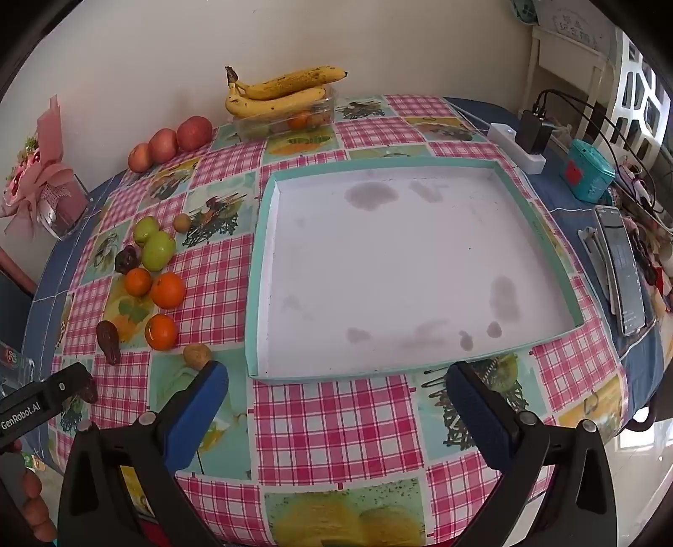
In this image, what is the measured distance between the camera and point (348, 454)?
0.159 meters

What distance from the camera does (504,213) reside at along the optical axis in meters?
0.251

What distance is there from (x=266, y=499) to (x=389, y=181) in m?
0.345

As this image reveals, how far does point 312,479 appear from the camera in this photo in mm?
150

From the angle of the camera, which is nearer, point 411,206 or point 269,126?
point 411,206

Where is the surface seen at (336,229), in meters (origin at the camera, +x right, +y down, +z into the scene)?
(0.001, -0.061, 0.260)

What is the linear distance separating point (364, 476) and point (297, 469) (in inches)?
1.93

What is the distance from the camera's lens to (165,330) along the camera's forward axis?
0.202 m

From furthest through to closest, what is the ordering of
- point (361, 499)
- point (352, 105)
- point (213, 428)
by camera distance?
1. point (352, 105)
2. point (213, 428)
3. point (361, 499)

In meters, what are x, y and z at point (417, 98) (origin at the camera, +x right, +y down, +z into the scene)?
(0.176, -0.409, 0.422)

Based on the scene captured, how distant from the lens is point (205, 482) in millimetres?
148

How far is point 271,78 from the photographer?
1.273 feet

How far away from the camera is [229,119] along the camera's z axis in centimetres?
45.2

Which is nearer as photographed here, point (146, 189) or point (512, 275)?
point (512, 275)

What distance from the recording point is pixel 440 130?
34.4 centimetres

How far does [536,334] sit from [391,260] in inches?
6.22

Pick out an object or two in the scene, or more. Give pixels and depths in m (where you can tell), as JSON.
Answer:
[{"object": "shallow teal-rimmed white tray", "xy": [261, 269], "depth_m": 0.224}, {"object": "oranges", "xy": [167, 290], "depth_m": 0.219}, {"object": "phone", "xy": [621, 269]}]

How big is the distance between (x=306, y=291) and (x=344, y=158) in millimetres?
201
